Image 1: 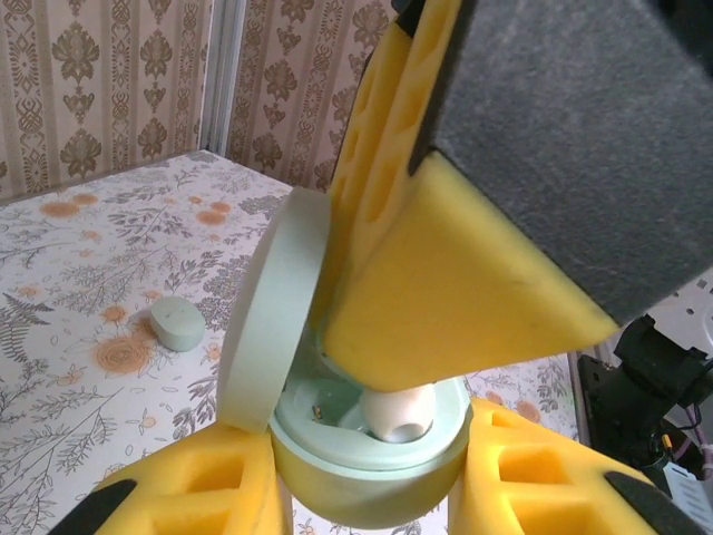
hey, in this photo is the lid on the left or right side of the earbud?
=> left
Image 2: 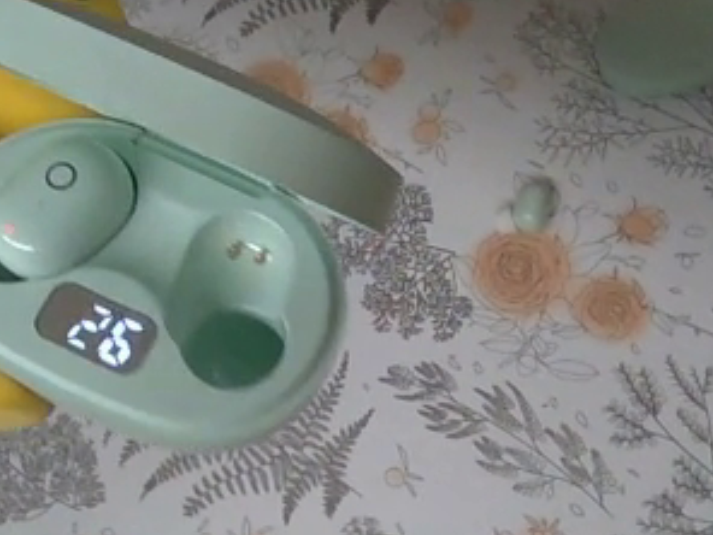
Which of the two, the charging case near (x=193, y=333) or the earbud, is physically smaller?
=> earbud
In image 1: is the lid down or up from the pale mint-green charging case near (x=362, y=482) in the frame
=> up
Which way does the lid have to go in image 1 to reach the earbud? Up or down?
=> down
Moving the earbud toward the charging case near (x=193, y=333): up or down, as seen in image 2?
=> down
